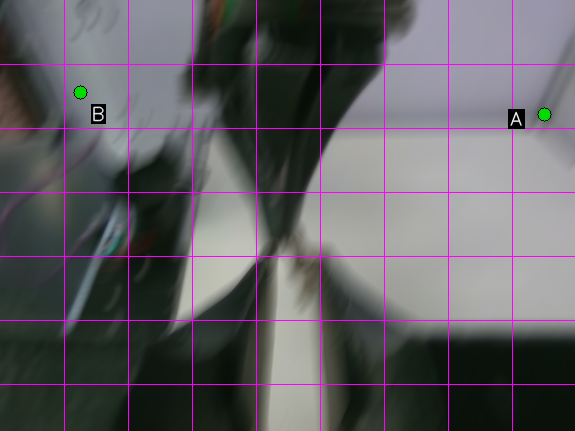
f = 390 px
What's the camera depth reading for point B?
about 76.0 centimeters

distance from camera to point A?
about 81.9 centimeters

